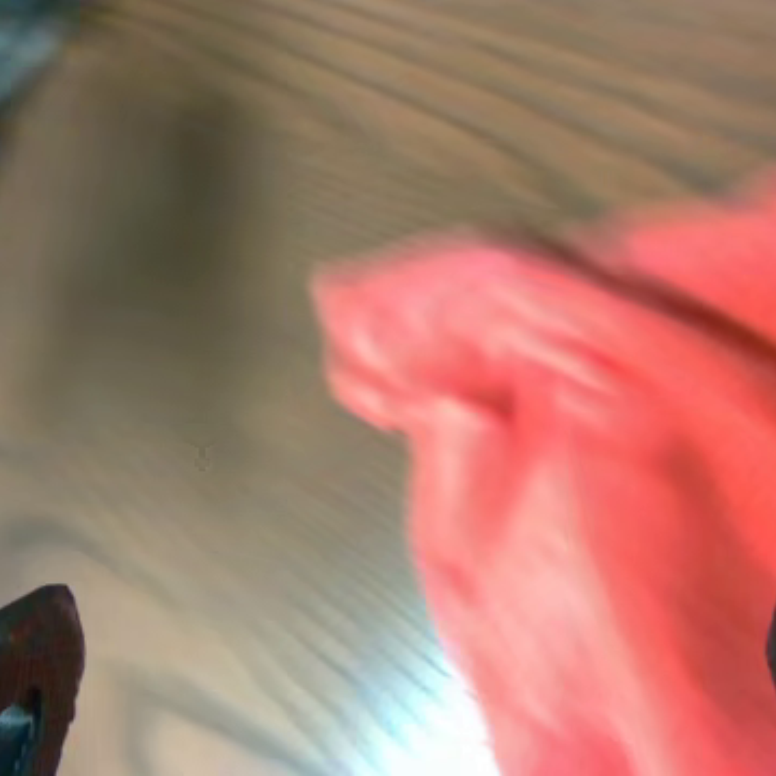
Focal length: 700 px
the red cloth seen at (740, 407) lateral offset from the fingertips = 7.6 centimetres right
